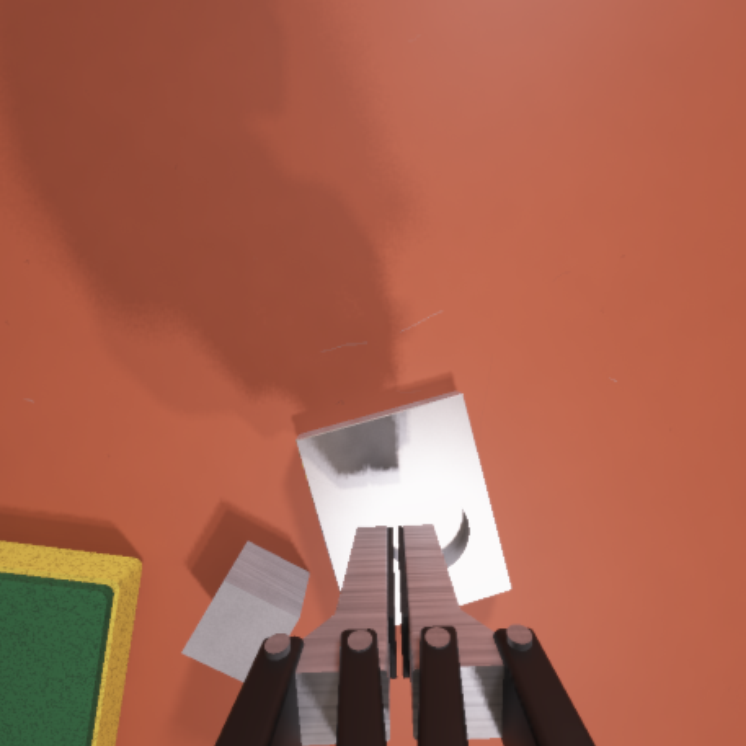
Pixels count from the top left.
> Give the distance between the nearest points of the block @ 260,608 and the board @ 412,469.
~1.2 cm
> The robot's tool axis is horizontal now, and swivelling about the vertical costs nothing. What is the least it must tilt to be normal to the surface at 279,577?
~0°
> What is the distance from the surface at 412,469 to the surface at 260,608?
~6.9 cm
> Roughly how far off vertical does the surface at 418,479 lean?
~90°
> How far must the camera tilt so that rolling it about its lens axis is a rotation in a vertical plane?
~87°
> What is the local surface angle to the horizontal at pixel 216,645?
~0°
